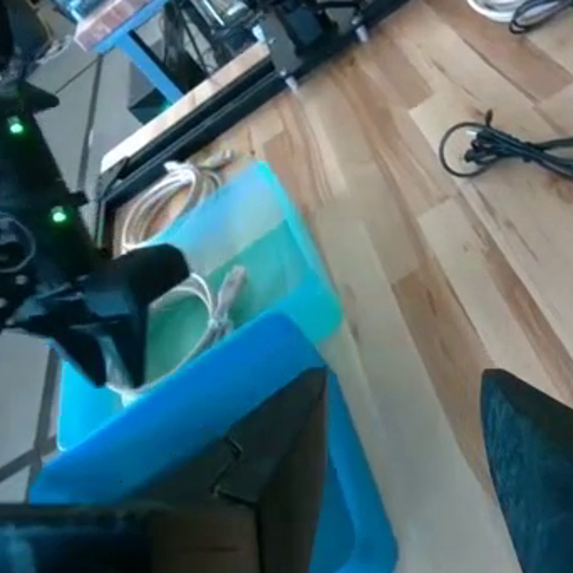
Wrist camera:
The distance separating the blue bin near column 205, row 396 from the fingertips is 13.7 in.
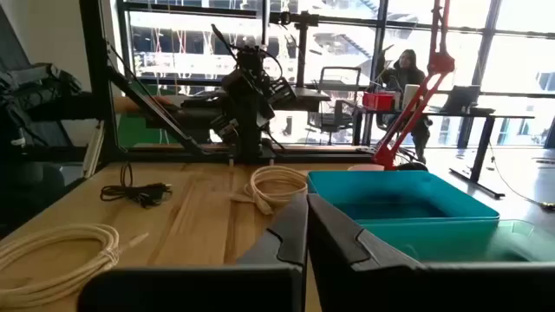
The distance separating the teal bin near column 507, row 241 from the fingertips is 17.4 in.
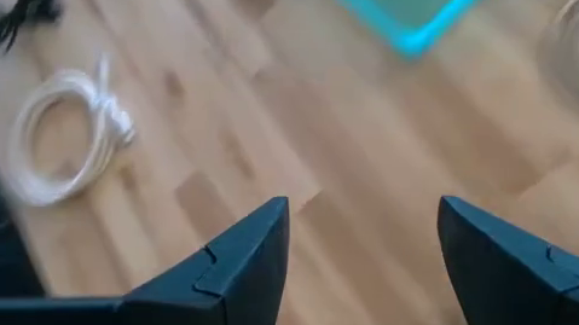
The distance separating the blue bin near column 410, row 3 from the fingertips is 13.0 in.
